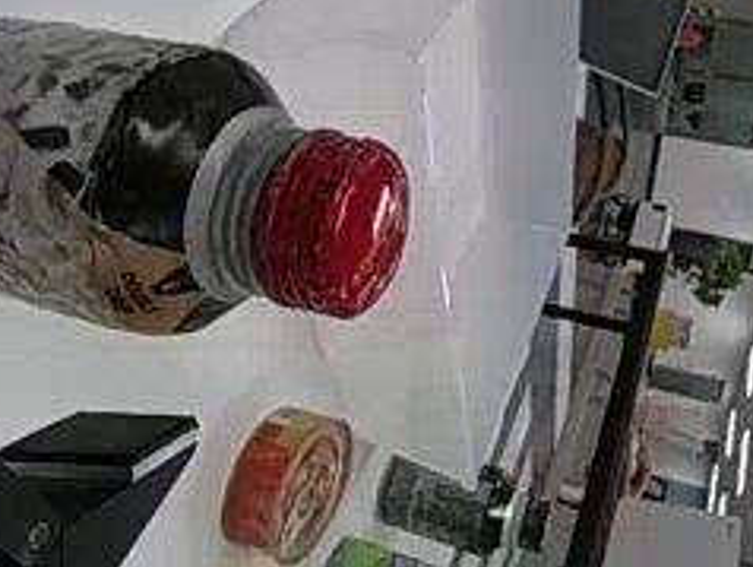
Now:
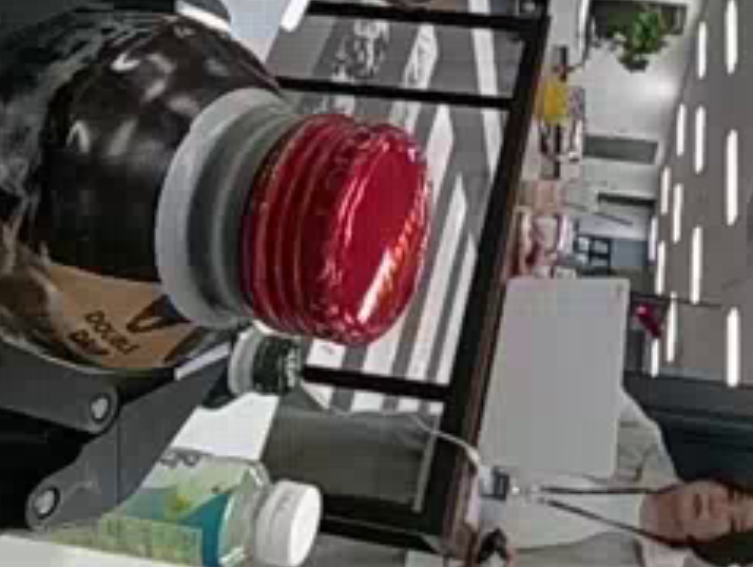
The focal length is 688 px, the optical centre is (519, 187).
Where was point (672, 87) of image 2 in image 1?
[744, 325]
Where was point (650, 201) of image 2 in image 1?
[713, 443]
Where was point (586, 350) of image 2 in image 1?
out of view
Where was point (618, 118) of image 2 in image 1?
[688, 350]
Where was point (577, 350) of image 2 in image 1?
out of view
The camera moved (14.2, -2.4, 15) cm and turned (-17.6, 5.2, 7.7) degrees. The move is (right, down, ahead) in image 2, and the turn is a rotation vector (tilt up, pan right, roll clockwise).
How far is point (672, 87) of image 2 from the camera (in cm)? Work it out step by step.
Match in image 1: (744, 325)
Lens distortion: small
With the camera's turn undone = (744, 325) rotated by (17.6, -5.2, -7.7) degrees = (677, 85)
Parallax in x = 677 - 672 = 5 px, too small to triangulate
Depth ≈ 949.3 cm
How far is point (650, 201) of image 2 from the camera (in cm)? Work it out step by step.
Match in image 1: (713, 443)
Lens distortion: small
With the camera's turn undone = (713, 443) rotated by (17.6, -5.2, -7.7) degrees = (654, 197)
Parallax in x = 654 - 650 = 4 px, too small to triangulate
Depth ≈ 950.8 cm
